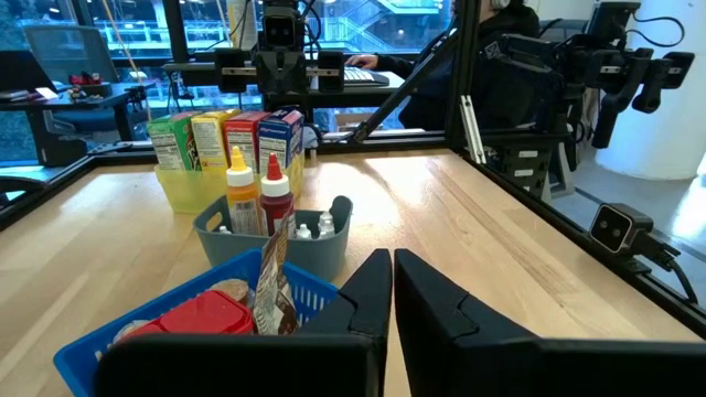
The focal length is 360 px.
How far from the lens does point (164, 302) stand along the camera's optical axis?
0.26 m

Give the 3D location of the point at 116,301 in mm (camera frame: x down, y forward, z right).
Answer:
(95, 339, -230)

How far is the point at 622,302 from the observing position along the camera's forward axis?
33.8 centimetres

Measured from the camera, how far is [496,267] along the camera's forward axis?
390 millimetres

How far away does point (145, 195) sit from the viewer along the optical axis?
0.57 meters

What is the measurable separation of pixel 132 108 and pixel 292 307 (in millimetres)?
2490

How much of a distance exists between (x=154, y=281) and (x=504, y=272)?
1.203ft

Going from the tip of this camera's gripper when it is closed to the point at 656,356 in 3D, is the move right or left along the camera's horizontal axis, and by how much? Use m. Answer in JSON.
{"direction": "right", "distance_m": 0.019}

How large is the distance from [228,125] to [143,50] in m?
3.45

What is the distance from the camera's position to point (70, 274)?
37.8cm

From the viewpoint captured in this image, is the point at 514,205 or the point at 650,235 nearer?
the point at 650,235

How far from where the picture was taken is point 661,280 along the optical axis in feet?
1.18

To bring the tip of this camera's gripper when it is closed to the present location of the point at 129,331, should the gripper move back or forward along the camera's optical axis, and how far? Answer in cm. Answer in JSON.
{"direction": "forward", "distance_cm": 11.2}

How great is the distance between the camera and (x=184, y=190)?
49.2 cm

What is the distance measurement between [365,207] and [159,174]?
290mm

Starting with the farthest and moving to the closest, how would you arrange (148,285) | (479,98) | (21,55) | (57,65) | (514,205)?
(57,65) > (21,55) > (479,98) > (514,205) > (148,285)

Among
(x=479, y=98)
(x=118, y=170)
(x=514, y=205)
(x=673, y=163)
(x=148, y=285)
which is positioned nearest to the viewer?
(x=148, y=285)

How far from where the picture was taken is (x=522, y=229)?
0.46m

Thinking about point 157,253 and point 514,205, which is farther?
point 514,205

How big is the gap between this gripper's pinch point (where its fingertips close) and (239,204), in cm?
30.7

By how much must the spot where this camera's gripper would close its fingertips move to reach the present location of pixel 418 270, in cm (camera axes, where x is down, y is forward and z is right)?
(-0.2, -2.2, 0.5)

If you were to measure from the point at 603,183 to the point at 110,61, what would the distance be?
420.3cm

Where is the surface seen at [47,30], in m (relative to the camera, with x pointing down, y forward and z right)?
(-1.261, 2.591, -2.259)

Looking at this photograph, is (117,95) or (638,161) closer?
(117,95)

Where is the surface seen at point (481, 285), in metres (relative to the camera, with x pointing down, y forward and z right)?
(0.084, 0.362, 0.127)

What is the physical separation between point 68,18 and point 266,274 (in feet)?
12.74

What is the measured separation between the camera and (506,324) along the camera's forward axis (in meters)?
0.06
